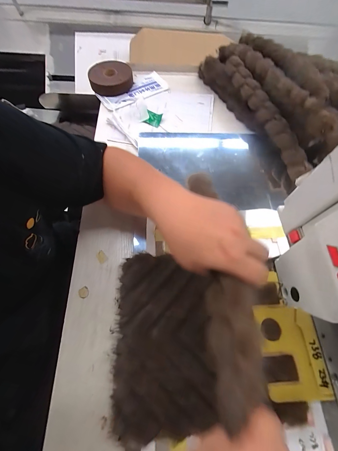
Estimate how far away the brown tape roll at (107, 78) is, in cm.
62.0
